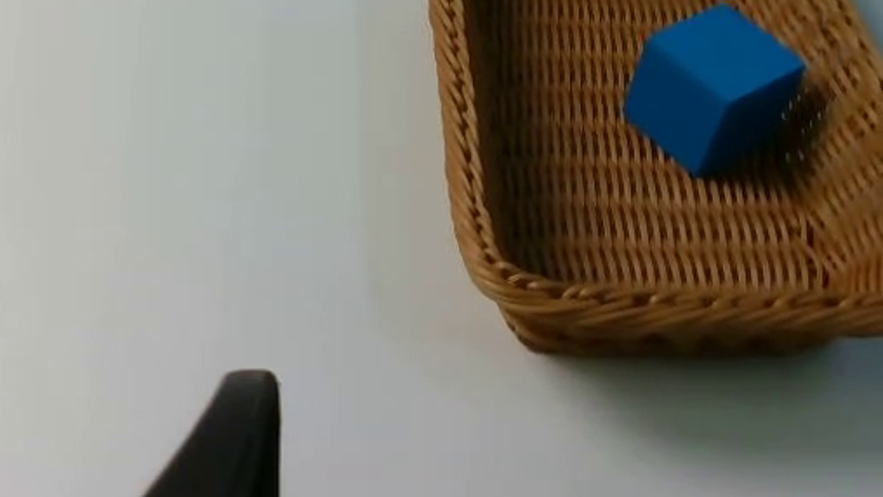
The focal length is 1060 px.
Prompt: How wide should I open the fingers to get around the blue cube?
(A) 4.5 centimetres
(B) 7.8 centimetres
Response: B

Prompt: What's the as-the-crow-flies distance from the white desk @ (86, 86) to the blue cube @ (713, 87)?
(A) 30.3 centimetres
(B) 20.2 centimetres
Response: A

